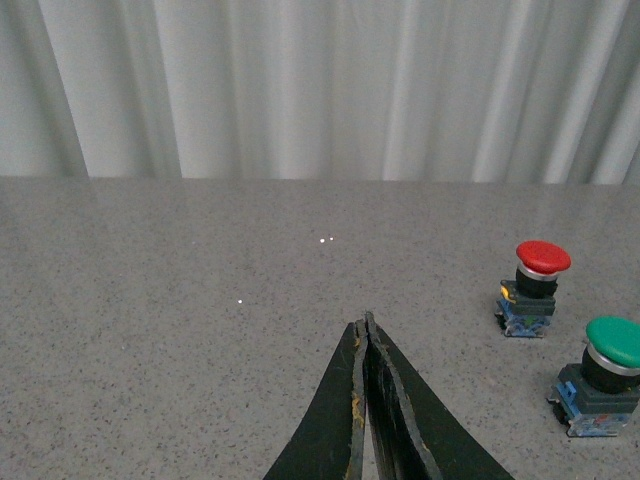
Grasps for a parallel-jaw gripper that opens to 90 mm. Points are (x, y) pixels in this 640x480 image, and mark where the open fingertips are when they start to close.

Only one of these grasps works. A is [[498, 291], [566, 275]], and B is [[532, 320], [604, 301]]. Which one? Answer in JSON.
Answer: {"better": "A", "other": "slips"}

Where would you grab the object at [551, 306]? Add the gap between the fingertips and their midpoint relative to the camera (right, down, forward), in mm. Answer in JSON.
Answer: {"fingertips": [[495, 273], [575, 297]], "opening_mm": 60, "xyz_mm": [172, 31, 318]}

